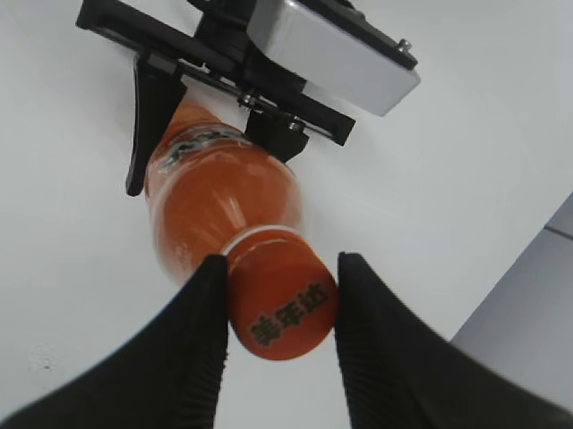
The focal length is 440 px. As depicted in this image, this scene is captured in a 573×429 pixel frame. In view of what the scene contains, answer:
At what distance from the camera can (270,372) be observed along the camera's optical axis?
40.3cm

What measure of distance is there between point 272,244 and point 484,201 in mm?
375

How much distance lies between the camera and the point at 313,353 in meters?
0.414

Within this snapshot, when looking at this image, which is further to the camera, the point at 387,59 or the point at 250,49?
the point at 250,49

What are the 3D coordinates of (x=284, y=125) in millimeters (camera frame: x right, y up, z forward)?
(-3, 41, 249)

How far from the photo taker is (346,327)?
0.351ft

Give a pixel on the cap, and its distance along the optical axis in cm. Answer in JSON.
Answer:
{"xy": [281, 307], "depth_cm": 10.9}

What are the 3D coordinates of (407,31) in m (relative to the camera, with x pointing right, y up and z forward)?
(0.097, 0.135, 0.359)

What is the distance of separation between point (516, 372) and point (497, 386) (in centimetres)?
53.1

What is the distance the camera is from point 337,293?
11.4 cm

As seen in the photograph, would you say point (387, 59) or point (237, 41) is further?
point (237, 41)

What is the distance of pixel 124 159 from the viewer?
0.312 meters

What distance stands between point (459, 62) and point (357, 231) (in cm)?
17.2

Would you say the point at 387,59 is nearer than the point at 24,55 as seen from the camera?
Yes

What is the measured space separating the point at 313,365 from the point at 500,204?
243mm

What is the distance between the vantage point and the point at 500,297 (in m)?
0.543

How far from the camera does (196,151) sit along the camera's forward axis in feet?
0.570

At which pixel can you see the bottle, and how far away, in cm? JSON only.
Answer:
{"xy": [220, 197], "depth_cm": 14.4}

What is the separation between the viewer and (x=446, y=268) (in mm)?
441
